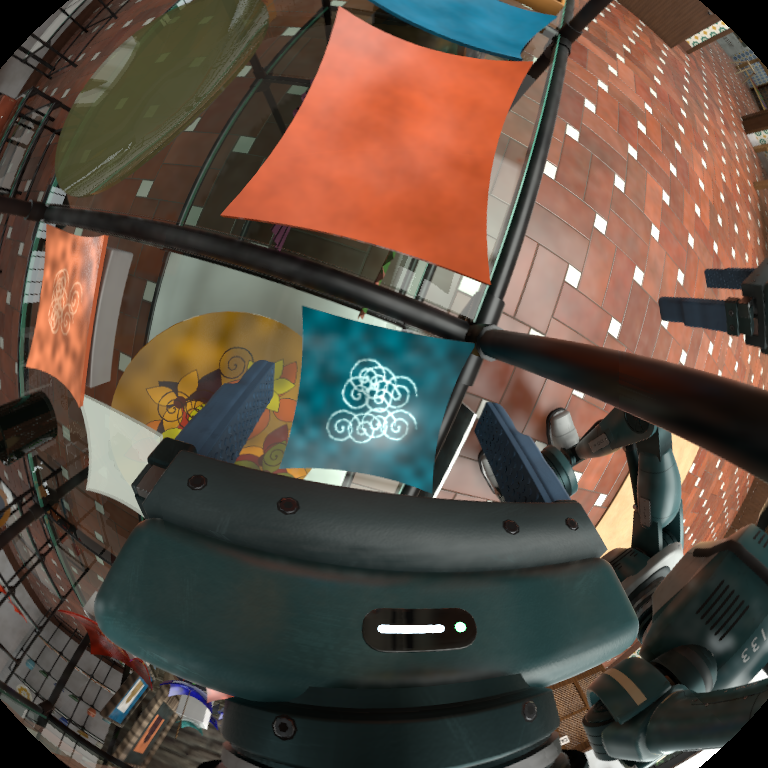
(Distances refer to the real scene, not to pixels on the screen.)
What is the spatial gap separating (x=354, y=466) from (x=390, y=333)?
0.285ft

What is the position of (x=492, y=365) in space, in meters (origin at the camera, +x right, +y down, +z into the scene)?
(0.311, -0.053, 0.819)

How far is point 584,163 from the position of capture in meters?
0.680

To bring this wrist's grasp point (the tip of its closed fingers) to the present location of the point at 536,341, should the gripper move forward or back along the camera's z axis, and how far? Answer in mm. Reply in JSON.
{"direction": "back", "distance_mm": 43}

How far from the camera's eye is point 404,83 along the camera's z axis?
5.17 inches

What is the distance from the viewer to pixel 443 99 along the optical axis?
0.136 meters

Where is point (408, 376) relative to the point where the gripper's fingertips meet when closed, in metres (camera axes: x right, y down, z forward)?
(0.016, -0.012, 0.027)

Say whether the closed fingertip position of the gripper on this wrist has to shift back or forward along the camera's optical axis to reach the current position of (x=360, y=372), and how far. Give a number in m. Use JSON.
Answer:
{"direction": "forward", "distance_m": 0.024}

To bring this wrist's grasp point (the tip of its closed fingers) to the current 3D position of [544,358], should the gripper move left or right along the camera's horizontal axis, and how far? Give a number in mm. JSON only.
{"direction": "right", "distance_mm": 62}

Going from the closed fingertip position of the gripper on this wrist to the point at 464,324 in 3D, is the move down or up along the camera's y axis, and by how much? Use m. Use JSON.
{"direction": "up", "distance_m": 0.045}

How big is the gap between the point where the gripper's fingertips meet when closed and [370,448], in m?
0.049

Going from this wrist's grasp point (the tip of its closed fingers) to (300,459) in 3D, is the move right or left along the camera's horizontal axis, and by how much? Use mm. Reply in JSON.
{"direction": "left", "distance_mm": 51}

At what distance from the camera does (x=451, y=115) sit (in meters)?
0.140

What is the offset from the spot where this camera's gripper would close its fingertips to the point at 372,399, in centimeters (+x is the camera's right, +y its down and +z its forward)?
(-0.5, 0.2, 2.9)

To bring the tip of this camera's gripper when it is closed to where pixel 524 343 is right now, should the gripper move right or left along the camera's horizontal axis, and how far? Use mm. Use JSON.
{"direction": "right", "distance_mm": 62}

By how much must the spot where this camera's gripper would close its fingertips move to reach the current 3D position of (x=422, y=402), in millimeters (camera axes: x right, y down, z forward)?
(25, 4, 31)

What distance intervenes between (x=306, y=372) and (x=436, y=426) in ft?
0.284

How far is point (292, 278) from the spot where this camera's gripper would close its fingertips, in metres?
0.091

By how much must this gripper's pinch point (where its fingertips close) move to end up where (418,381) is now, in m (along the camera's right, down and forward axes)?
(0.023, -0.009, 0.027)

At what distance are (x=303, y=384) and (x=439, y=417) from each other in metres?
0.086
